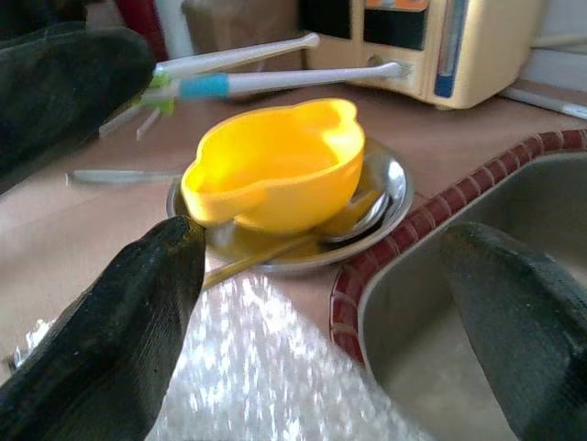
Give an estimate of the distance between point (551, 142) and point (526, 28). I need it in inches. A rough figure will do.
4 inches
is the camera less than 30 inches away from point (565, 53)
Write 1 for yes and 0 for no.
1
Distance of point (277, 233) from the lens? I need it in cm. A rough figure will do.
21 centimeters
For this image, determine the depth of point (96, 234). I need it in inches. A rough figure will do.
11 inches
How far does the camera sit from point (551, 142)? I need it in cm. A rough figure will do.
32 centimeters
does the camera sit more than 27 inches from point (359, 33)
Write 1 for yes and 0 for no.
0
